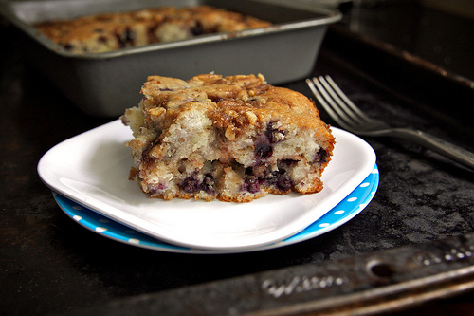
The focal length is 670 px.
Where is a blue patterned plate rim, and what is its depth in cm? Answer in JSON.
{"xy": [155, 244], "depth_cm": 26.7}
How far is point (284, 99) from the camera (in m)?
0.318
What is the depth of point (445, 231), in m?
0.294
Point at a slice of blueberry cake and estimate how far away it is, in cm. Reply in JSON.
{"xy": [226, 139], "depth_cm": 30.0}
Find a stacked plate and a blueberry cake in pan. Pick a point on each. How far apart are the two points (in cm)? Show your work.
Stacked plate: pixel (200, 222), depth ≈ 28.5 cm
Blueberry cake in pan: pixel (143, 27), depth ≈ 49.8 cm
Offset in the image plane ≈ 13.6 cm
Depth offset = 49.8 − 28.5 = 21.3 cm
Distance = √(offset in the image plane² + depth offset²) = √(13.6² + 21.3²) = 25.3 cm
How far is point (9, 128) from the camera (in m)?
0.401
